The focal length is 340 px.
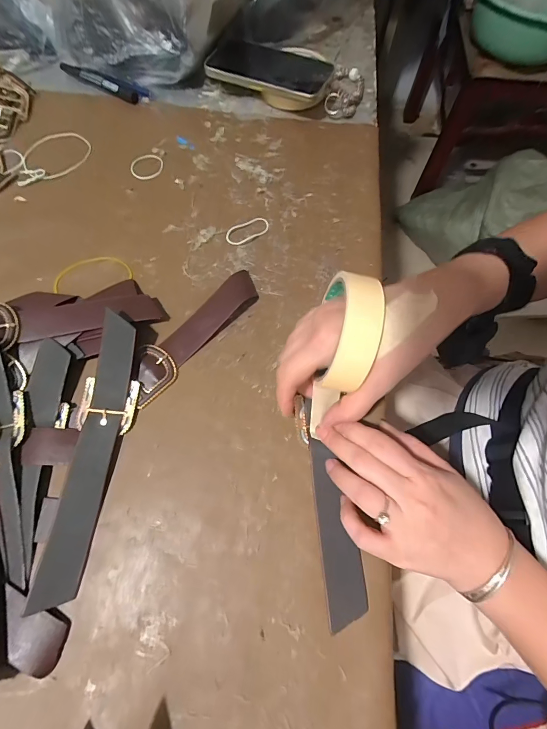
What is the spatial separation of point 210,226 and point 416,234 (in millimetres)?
1103

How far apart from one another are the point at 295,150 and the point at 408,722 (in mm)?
752

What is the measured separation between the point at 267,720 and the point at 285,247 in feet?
1.29

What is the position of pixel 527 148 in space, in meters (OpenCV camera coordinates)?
(0.744, -0.633, 0.993)

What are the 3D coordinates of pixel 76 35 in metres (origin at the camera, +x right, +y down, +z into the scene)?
(-0.245, -0.410, 0.421)

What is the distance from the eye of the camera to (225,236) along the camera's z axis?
1.222ft

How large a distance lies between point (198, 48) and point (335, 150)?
0.22 metres

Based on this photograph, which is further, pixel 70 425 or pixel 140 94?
pixel 140 94

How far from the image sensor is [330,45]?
51.4 cm

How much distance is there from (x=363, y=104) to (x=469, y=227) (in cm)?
74.4

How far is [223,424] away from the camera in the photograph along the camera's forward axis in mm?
294

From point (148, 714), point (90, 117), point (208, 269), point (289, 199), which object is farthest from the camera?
point (90, 117)

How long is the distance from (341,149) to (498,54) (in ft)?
2.53

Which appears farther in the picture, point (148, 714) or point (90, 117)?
point (90, 117)

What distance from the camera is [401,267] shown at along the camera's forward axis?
1333 mm

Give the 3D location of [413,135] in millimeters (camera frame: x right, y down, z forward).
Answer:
(641, -1050, 1551)

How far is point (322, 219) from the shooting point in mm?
387

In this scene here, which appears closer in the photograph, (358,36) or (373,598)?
(373,598)

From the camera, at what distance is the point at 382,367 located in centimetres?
23.6

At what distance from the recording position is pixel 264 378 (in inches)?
12.34

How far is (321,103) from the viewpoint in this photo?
0.44m

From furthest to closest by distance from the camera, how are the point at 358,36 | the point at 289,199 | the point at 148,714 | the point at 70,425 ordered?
the point at 358,36
the point at 289,199
the point at 70,425
the point at 148,714

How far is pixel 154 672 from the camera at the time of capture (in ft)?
0.76
